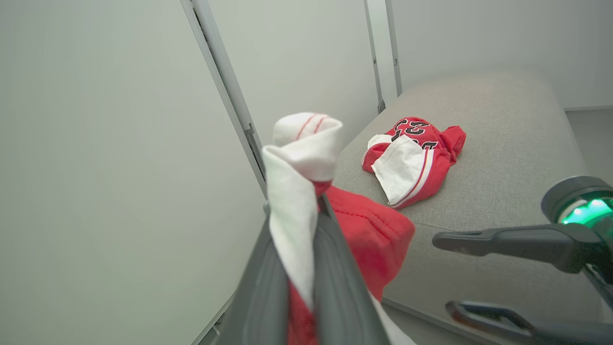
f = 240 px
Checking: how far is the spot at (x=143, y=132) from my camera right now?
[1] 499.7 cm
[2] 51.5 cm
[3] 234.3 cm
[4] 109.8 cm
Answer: 2
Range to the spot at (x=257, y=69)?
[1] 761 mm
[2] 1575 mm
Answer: 1
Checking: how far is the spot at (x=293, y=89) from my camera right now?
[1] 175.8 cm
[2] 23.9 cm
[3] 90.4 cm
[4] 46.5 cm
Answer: 3
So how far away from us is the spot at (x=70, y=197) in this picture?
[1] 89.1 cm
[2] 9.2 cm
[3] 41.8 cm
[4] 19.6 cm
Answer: 3
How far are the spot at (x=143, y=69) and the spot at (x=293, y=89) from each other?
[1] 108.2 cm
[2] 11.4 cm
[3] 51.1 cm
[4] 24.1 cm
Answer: 3
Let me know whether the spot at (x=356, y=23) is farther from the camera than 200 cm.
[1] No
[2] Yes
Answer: 1
